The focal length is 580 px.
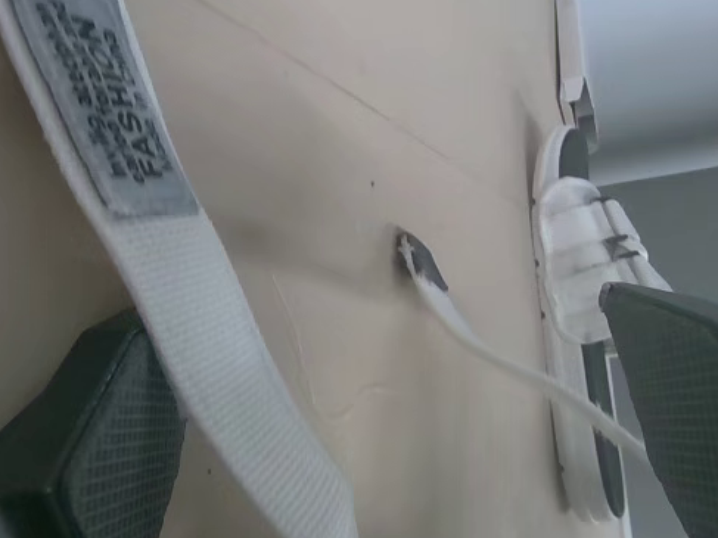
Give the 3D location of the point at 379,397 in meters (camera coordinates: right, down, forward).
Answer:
(0.006, 0.034, 0.154)

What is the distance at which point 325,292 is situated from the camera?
0.14 meters

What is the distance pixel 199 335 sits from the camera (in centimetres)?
8.0

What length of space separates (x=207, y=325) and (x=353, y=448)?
6.9 centimetres

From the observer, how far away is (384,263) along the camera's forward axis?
0.17m

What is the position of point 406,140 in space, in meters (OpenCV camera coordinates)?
(0.016, -0.044, 0.201)

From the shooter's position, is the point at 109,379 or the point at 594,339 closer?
the point at 109,379

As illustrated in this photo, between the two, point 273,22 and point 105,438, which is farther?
point 273,22

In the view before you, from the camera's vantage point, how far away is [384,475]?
5.87 inches

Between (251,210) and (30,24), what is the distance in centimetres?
5.2

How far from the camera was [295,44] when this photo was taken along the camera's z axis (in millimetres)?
144

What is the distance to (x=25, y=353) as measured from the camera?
74 millimetres

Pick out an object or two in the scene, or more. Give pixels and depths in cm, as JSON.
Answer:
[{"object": "thin labelled strap", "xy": [103, 95], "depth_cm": 7.7}]

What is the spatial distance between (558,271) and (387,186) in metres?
0.20

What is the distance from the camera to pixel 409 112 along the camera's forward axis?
8.20 inches

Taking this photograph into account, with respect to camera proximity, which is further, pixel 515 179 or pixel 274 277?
pixel 515 179

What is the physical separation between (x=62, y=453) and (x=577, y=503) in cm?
35.0

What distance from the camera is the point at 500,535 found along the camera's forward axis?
227 millimetres
